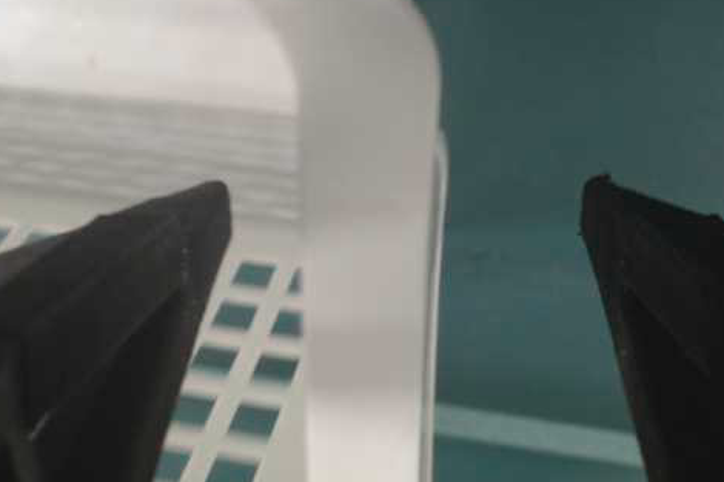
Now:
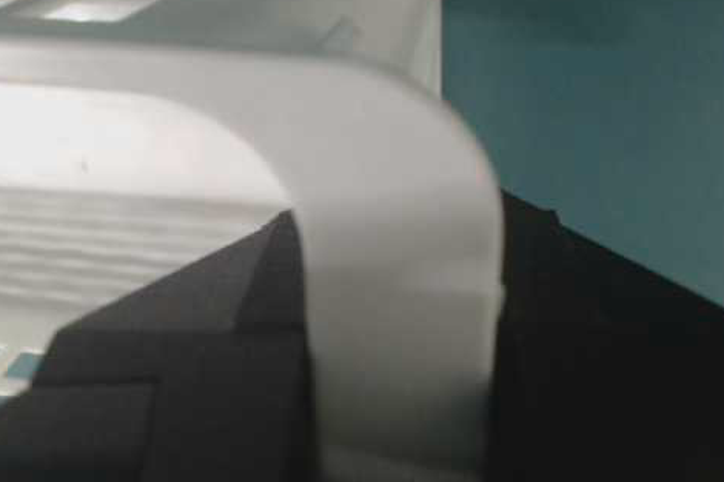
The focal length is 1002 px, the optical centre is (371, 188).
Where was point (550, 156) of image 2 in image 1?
[518, 74]
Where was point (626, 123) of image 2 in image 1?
[584, 48]
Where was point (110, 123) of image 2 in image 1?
[131, 29]
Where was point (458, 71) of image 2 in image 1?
out of view
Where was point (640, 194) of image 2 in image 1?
[592, 110]
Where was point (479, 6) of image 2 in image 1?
out of view
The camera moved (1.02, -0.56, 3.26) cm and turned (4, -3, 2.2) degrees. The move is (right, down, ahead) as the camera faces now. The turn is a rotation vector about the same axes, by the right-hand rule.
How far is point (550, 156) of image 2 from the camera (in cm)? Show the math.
In image 1: (518, 74)
Lens distortion: small
Corrected for the turn = (518, 74) rotated by (-4, 3, -2.2) degrees = (568, 137)
Shift in y = 137 - 156 = -19 px
Pixels from centre = 137 - 188 = -51 px
Depth = (focal length * move down - pixels from centre * move ahead) / shift = (1002 * (-0.56) - (-51) * 3.26) / (-19) = (-561.12 - (-166.26)) / (-19) = -394.86 / (-19) = 20.8 cm
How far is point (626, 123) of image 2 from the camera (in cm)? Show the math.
In image 1: (584, 48)
Lens distortion: small
Corrected for the turn = (584, 48) rotated by (-4, 3, -2.2) degrees = (633, 108)
Shift in y = 108 - 123 = -15 px
Pixels from centre = 108 - 188 = -80 px
Depth = (focal length * move down - pixels from centre * move ahead) / shift = (1002 * (-0.56) - (-80) * 3.26) / (-15) = (-561.12 - (-260.8)) / (-15) = -300.32 / (-15) = 20.0 cm
